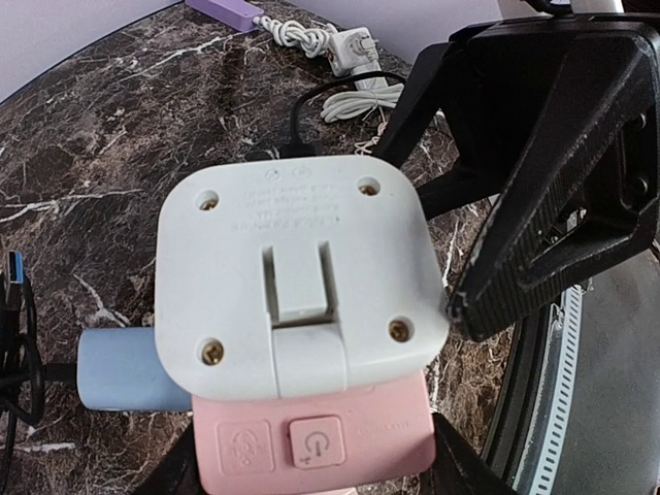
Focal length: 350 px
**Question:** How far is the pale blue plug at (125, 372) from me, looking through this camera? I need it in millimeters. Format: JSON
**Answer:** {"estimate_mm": 82}

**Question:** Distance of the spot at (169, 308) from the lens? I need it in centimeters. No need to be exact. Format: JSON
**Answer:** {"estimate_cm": 7}

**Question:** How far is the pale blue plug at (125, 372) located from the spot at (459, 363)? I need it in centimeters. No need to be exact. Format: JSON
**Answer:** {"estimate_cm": 32}

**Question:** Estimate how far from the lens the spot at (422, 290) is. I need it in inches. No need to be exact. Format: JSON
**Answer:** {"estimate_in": 3}

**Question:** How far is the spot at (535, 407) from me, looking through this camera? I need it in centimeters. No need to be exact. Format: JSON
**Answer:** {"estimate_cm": 32}

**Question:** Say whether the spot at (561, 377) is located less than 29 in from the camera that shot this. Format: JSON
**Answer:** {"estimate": true}

